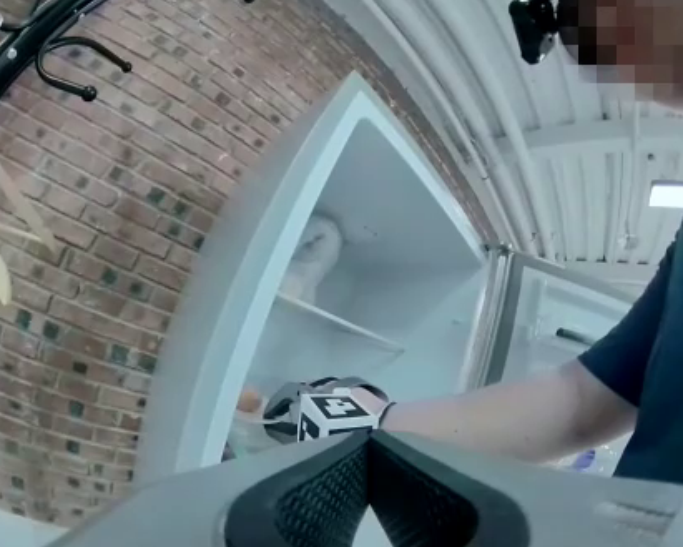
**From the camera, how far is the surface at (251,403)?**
~14.5 inches

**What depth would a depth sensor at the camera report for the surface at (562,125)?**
~48.1 inches

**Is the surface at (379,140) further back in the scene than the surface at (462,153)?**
no

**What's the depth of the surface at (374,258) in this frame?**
~26.9 inches

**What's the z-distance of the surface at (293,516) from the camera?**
~2.1 inches

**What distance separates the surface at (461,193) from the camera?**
~64.3 inches

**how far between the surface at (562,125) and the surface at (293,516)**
~86.0 inches

